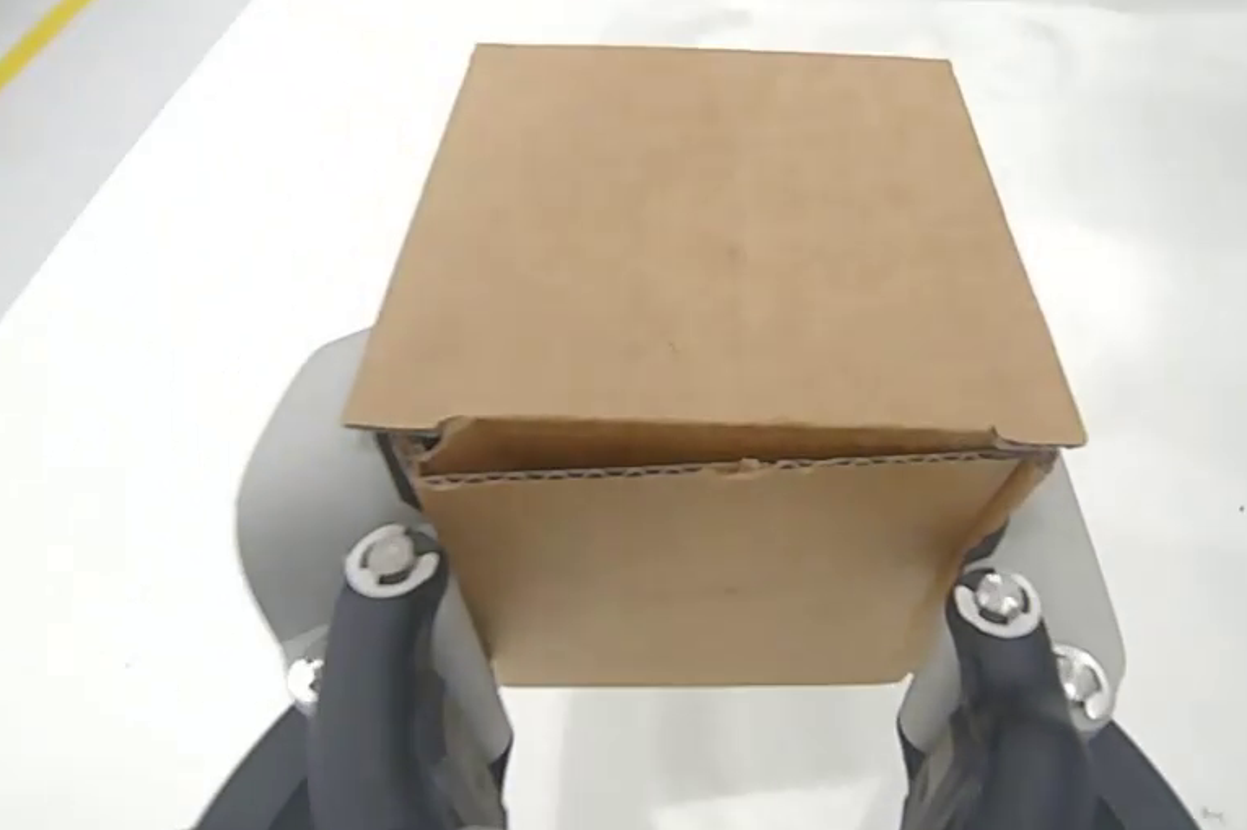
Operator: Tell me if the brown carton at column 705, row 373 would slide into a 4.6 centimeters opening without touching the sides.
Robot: nope
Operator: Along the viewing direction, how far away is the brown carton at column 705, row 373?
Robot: 9.1 centimeters
